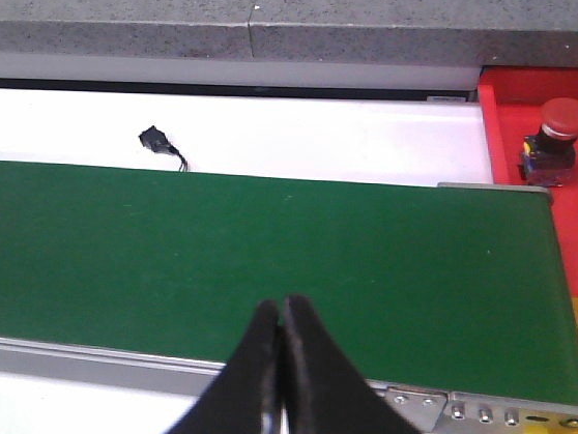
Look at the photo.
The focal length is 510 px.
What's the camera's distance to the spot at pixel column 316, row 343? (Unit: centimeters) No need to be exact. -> 9 cm
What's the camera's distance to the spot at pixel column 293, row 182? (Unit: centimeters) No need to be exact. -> 38 cm
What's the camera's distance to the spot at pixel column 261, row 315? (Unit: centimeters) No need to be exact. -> 10 cm
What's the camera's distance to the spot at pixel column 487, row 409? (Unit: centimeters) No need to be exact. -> 28 cm
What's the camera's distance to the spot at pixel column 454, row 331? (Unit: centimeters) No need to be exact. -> 30 cm
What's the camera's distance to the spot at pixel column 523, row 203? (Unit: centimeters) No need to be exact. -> 35 cm
